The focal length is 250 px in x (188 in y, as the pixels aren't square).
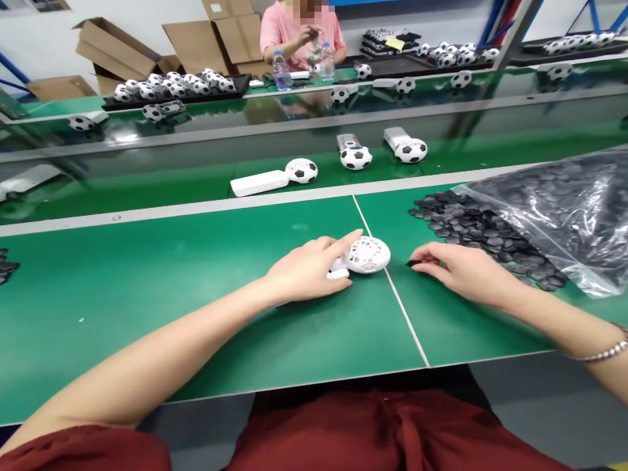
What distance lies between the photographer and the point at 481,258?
0.856 ft

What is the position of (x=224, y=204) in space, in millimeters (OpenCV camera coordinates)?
(-174, -84, 483)

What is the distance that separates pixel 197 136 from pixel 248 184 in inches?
63.04

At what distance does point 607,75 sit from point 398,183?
2.601 m

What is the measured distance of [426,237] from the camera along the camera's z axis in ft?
1.245

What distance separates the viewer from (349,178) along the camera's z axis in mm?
551

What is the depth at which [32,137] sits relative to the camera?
3.272ft

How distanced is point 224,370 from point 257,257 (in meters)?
0.185

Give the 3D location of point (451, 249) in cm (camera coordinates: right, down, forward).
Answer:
(15.6, 2.0, 27.6)

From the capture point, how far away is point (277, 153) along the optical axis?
77.90 inches

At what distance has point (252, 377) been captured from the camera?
0.272m

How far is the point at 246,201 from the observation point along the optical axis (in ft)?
1.581

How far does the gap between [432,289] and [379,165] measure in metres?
0.399

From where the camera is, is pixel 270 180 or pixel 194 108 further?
pixel 194 108

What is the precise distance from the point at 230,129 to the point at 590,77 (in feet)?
8.950

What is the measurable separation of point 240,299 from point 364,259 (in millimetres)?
154

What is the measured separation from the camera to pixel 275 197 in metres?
0.476

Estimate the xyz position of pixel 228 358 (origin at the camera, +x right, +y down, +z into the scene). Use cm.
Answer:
(-9.4, 18.0, 28.6)

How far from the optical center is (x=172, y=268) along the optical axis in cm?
38.8
